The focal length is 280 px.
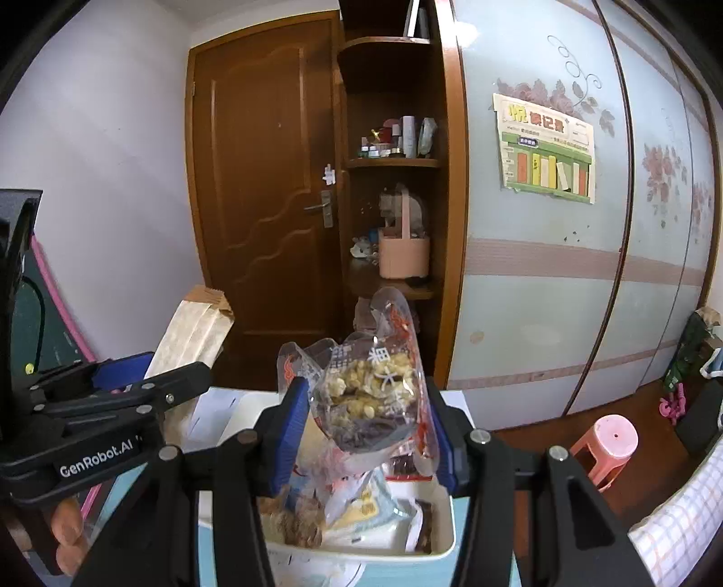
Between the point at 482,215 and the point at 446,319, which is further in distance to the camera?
the point at 446,319

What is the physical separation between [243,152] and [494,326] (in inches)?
56.91

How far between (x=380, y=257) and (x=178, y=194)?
117.2 cm

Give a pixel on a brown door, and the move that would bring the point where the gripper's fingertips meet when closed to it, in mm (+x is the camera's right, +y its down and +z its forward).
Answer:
[271, 203], offset (-480, -598, 1194)

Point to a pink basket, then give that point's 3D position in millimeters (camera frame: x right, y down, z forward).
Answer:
[402, 253], at (140, -196, 935)

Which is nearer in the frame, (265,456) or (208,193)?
(265,456)

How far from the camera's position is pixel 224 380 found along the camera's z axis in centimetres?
151.5

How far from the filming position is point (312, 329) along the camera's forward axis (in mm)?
1655

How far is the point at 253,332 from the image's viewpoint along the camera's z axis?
1680 mm

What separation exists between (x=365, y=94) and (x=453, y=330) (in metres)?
1.158

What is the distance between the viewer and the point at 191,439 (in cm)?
41.9

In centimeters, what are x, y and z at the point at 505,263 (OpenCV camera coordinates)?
(45.2, -14.9, 77.7)

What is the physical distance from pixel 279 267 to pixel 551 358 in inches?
56.51

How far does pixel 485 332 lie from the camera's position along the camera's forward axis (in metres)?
0.893

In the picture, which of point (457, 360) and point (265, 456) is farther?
point (457, 360)

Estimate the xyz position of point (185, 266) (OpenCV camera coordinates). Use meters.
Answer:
(-0.992, -0.247, 1.307)

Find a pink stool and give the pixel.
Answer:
(606,443)

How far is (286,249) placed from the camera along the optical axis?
143.4 cm

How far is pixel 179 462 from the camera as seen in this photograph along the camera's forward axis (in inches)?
2.33

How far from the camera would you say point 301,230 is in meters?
1.386
